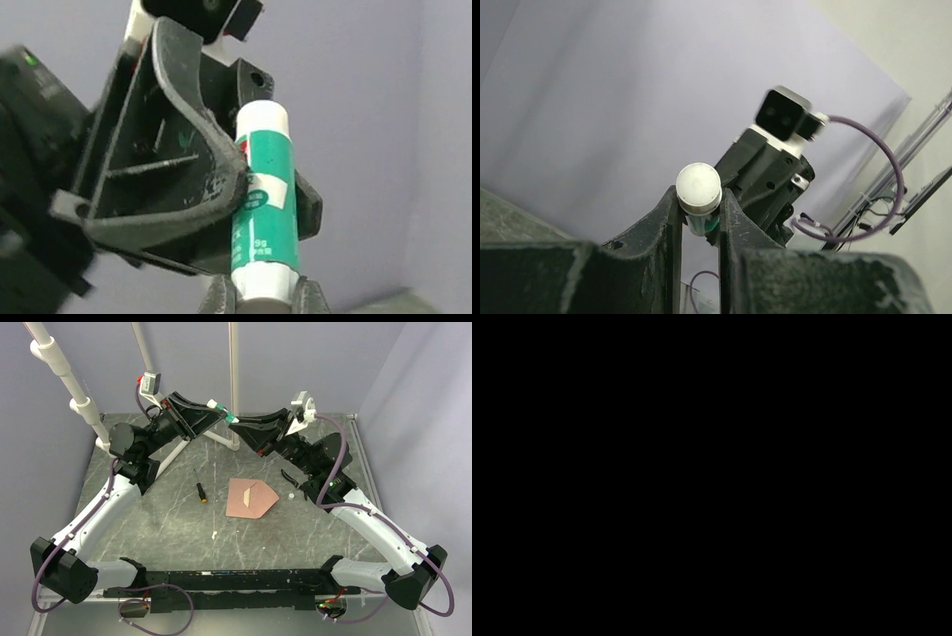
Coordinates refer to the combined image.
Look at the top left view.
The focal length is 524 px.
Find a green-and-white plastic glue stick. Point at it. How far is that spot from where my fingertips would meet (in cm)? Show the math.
Where the fingertips would meet: pixel (274, 292), depth: about 14.9 cm
Green-and-white plastic glue stick: pixel (266, 212), depth: about 15.0 cm
Forward = object depth - fingertip depth = 15.0 - 14.9 = 0.1 cm
Right of the fingertips: about -0.2 cm
Down from the fingertips: about -2.3 cm
Distance = sqrt(forward^2 + right^2 + down^2) = sqrt(0.1^2 + (-0.2)^2 + (-2.3)^2) = 2.3 cm
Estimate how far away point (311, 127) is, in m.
0.819
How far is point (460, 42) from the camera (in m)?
0.772
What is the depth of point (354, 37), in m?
0.796
